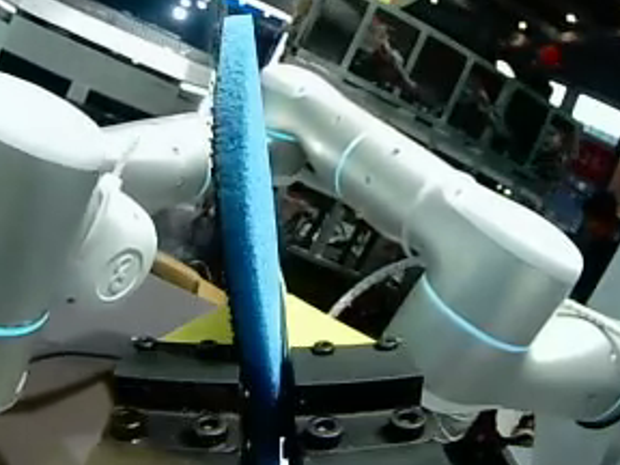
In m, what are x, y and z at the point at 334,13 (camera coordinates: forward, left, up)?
(2.066, -0.131, 1.070)

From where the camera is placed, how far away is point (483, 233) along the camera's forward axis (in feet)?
1.095

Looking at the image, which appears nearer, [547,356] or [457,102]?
[547,356]

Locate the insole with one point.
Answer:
[244,261]

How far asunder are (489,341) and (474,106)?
2.206 meters

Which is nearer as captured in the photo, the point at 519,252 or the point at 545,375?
the point at 519,252

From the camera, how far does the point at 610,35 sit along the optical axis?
5.640 metres

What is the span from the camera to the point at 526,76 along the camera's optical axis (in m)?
6.150

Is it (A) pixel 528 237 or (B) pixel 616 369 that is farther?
(B) pixel 616 369

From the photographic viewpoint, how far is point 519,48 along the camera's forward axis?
605.3 centimetres

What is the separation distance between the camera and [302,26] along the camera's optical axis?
2085 mm

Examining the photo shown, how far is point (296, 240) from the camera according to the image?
2.657 metres

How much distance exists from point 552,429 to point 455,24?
668.3cm

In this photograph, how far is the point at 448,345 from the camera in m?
0.344

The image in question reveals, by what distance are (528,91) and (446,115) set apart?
52.6 cm

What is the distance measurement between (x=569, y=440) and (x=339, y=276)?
244.8cm

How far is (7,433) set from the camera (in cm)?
46.7

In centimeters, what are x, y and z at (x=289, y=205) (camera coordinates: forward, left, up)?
(249.1, 11.2, 14.7)
